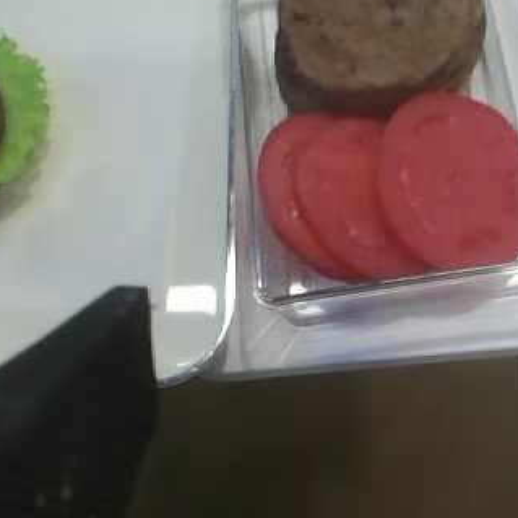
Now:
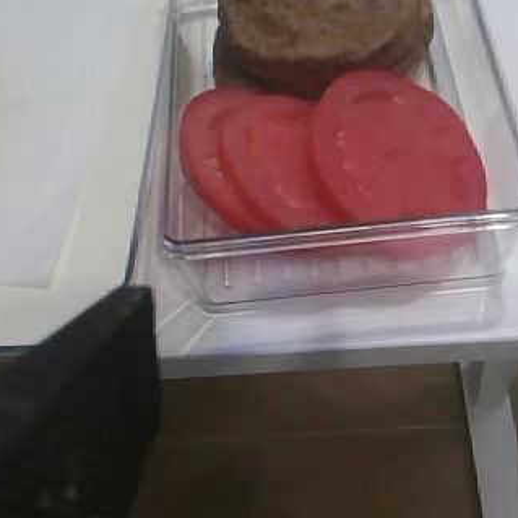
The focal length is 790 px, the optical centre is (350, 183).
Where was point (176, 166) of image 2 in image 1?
[258, 210]
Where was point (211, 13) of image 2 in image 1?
[268, 5]
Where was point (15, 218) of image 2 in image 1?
[119, 240]
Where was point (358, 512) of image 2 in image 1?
hidden
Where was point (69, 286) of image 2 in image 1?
[176, 306]
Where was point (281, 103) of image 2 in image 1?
[346, 131]
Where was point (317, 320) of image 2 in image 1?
[391, 329]
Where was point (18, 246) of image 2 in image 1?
[127, 267]
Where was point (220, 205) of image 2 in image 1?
[300, 249]
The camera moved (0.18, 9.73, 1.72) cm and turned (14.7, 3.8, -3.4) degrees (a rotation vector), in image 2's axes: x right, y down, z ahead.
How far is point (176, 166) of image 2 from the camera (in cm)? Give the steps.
Match in image 1: (258, 210)
Lens distortion: small
With the camera's turn undone = (258, 210) rotated by (-14.7, -3.8, 3.4) degrees = (191, 413)
Disparity in y = 413 - 166 = 247 px
Pixels from centre = 413 - 183 = 230 px
Depth = (focal length * move down - pixels from centre * move ahead) / disparity = (790 * 9.73 - 230 * 1.72) / 247 = (7686.7 - 395.6) / 247 = 7291.1 / 247 = 29.5 cm
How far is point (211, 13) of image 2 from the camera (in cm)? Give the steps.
Match in image 1: (268, 5)
Lens distortion: small
With the camera's turn undone = (268, 5) rotated by (-14.7, -3.8, 3.4) degrees = (222, 204)
Disparity in y = 204 - 13 = 191 px
Pixels from centre = 204 - 183 = 21 px
Depth = (focal length * move down - pixels from centre * move ahead) / disparity = (790 * 9.73 - 21 * 1.72) / 191 = (7686.7 - 36.12) / 191 = 7650.58 / 191 = 40.1 cm
